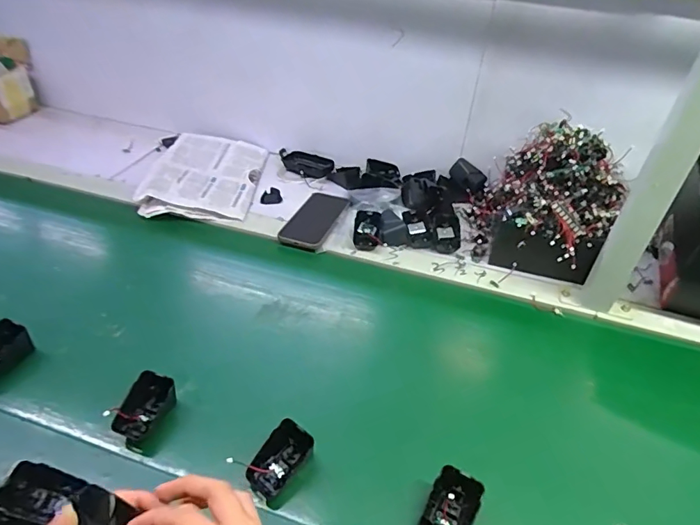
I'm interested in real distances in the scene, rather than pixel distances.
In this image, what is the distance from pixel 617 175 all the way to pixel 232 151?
2.375ft

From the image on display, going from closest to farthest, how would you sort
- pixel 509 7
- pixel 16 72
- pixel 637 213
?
pixel 637 213, pixel 509 7, pixel 16 72

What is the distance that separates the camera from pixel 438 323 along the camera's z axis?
2.313 ft

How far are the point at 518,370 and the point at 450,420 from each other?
0.416ft

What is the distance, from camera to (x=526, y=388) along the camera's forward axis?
2.286 ft

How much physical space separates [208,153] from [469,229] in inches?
21.32

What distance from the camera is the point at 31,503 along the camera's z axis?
431mm

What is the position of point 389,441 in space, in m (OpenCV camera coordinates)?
(0.059, 0.271, 0.706)

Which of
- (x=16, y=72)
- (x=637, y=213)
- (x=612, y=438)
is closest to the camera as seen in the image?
(x=637, y=213)

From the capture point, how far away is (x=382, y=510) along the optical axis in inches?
26.84

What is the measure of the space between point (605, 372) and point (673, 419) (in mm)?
100

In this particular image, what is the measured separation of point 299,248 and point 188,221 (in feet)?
0.699

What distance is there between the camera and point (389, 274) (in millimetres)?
725

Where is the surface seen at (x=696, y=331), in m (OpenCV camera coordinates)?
(0.497, 0.099, 0.669)

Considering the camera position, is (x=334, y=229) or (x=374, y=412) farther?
(x=334, y=229)

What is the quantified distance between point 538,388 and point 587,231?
243 mm

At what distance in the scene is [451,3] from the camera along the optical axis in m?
0.761

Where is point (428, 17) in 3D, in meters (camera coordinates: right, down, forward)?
(0.133, -0.415, 0.793)

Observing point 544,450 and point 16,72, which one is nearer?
point 544,450

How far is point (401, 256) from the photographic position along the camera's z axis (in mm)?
758

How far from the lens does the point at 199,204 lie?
2.647ft

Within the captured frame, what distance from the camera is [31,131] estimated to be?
108.9 cm

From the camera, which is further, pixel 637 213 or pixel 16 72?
pixel 16 72
